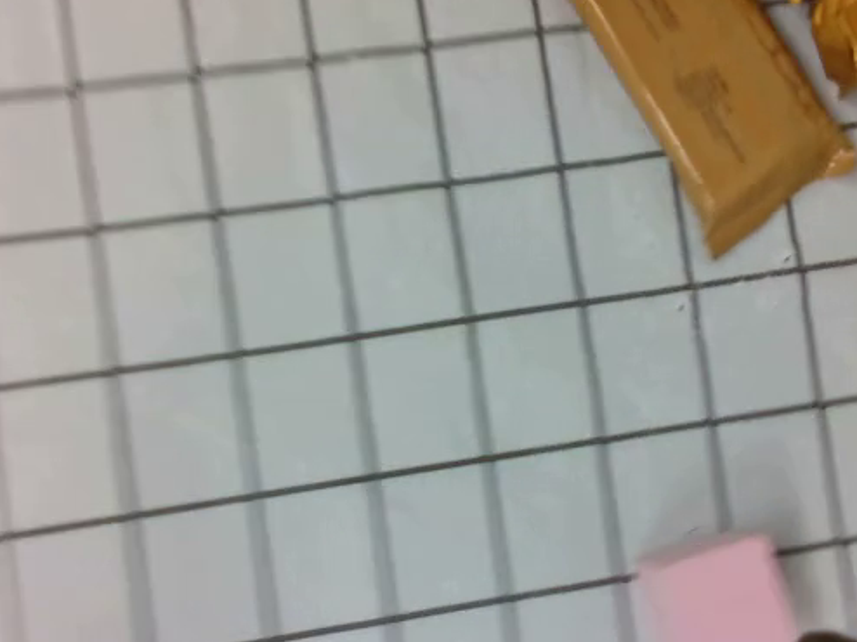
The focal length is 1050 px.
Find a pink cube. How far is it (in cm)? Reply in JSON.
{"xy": [715, 589], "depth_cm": 34.1}
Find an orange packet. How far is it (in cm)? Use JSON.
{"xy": [734, 111], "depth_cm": 36.7}
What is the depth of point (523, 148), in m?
0.38
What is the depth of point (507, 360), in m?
0.37
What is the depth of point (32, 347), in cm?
35.6
